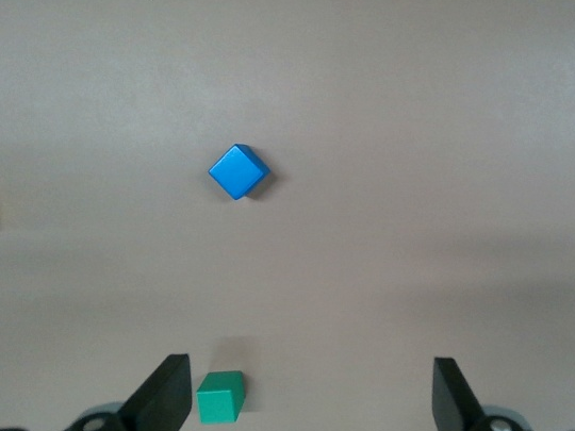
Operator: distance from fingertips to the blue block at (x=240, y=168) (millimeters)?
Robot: 370 mm
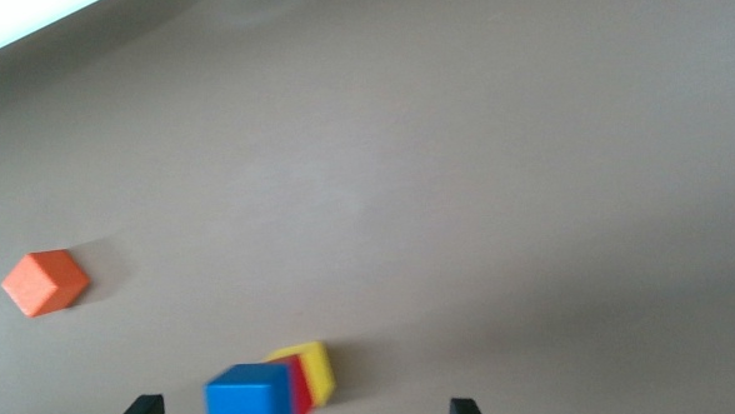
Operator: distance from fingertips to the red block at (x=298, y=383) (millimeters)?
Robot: 247 mm
